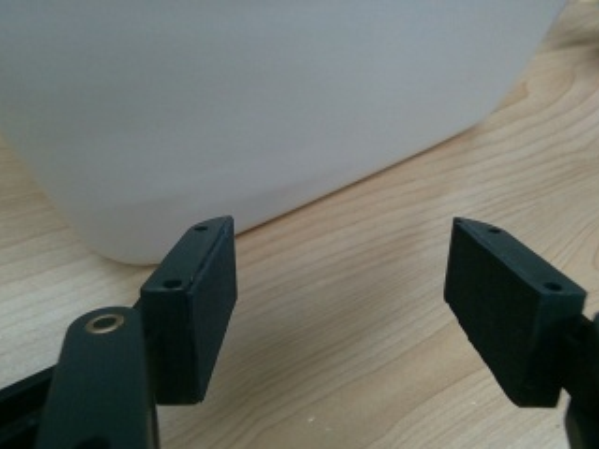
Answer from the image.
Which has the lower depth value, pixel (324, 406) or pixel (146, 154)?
pixel (146, 154)
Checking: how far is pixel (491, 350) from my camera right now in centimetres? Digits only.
8.2
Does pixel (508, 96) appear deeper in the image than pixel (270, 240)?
Yes
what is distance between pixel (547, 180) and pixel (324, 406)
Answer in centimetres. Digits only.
18.6
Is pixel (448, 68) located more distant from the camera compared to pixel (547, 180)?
No
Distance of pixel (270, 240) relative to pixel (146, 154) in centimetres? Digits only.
8.6
